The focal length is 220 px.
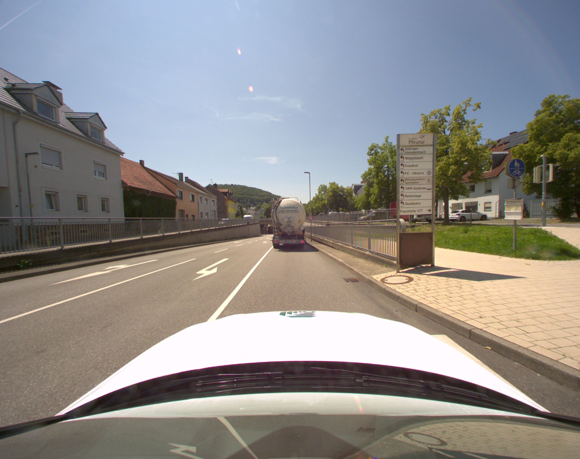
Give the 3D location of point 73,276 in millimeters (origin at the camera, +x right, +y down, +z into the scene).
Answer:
(-7084, 1514, 7337)

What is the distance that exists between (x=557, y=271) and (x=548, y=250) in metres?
2.52

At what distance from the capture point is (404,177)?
5887 mm

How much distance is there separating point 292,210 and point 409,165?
10.1 m

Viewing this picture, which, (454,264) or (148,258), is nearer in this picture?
(454,264)

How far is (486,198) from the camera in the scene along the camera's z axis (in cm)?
2938

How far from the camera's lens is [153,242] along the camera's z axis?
15437mm

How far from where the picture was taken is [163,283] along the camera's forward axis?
628 centimetres

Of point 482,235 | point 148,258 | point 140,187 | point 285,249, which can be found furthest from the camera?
point 140,187

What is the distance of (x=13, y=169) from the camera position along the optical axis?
12.7m

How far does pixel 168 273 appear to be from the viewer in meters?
7.78

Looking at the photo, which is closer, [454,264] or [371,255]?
[454,264]

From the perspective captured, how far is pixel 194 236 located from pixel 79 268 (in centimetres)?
1355

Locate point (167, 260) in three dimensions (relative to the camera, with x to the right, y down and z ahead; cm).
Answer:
(-588, 149, 1068)

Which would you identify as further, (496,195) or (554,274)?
(496,195)

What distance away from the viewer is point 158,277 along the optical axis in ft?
23.5

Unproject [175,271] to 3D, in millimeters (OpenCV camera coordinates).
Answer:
(-4154, 1500, 8091)

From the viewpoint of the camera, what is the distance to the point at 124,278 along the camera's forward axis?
7.00 m

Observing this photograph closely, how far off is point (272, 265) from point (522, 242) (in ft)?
29.9

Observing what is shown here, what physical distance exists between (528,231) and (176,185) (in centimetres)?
3657

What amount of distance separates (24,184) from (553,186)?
1446 inches

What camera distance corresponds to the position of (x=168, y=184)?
32481 mm

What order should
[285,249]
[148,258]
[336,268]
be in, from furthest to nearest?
[285,249] > [148,258] > [336,268]
